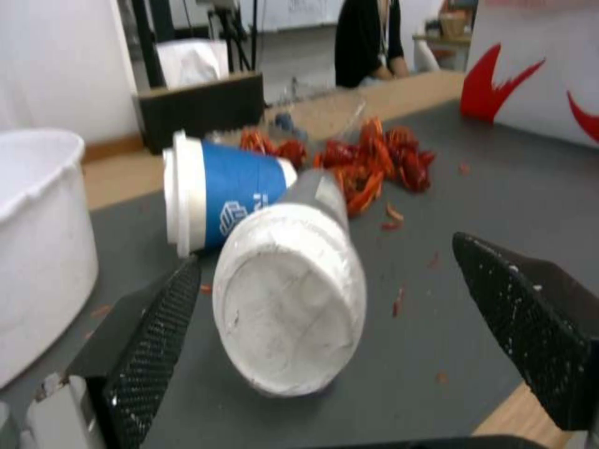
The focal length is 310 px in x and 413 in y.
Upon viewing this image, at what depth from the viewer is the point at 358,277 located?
0.530 ft

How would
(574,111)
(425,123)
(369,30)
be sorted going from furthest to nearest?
(369,30) > (425,123) > (574,111)

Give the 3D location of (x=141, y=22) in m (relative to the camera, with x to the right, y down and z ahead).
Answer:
(-0.563, -0.548, 1.071)

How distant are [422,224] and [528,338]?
0.809 feet

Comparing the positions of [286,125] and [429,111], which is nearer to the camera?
[286,125]

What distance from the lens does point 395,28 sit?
192.4cm

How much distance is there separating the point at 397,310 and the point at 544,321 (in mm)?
161

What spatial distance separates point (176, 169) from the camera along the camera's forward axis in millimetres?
252

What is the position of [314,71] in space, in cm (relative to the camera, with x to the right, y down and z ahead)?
(15.3, -114.6, 296.7)

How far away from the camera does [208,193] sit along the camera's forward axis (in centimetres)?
25.7

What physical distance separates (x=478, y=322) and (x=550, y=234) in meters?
0.142

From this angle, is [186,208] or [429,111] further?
[429,111]

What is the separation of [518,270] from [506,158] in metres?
0.425

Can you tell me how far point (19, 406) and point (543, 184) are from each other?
525 millimetres

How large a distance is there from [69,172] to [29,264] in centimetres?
5.6

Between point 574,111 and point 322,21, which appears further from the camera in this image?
point 322,21

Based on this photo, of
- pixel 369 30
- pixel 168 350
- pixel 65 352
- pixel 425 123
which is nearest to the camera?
pixel 168 350

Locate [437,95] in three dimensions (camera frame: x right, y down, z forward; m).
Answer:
(0.331, -0.239, 0.726)

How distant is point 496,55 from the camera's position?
19.99 inches

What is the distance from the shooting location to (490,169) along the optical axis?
41.0cm

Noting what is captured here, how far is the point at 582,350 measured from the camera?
2.64 inches

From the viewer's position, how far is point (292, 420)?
0.178 m

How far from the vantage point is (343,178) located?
0.359 metres
